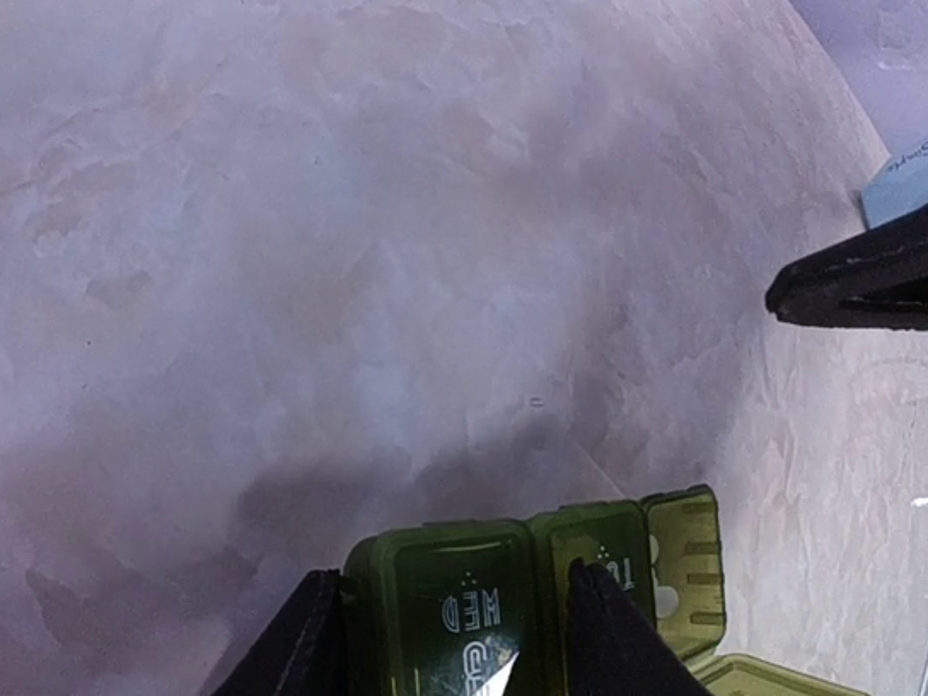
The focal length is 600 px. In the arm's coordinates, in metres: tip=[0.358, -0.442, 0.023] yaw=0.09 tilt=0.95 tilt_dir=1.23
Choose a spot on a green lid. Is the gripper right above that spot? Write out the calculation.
Green lid: at (439, 594)
Spot straight below the gripper: (454, 593)
Error right in the image ≈ -0.008 m
Error up in the image ≈ 0.001 m
Image right, in the arm's axes = (cos(yaw), sin(yaw)) = (cos(0.09), sin(0.09)) = (0.996, 0.090)
Image up, in the arm's axes = (-sin(yaw), cos(yaw)) = (-0.090, 0.996)
Move = error right × image right + error up × image up = -0.008 × (0.996, 0.090) + 0.001 × (-0.090, 0.996) = (-0.008, 0.000) m
Goal = tip + move = (0.358, -0.442) + (-0.008, 0.000) = (0.350, -0.442) m
Length of the move = √((-0.008)² + 0.000²) = 0.008 m
Lined up (within 0.02 m)? 0.008 < 0.02, so yes
